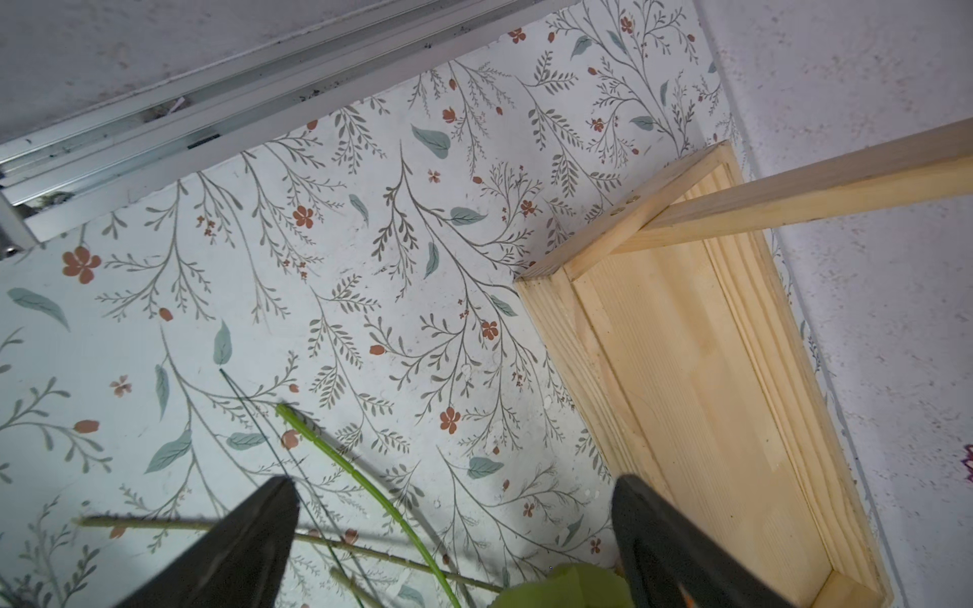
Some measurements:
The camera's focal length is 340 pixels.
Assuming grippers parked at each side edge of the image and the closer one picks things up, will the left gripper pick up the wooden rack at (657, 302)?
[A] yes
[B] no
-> B
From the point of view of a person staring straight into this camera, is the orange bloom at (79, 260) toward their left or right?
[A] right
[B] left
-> A
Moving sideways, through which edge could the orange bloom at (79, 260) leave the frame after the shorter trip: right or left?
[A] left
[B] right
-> A
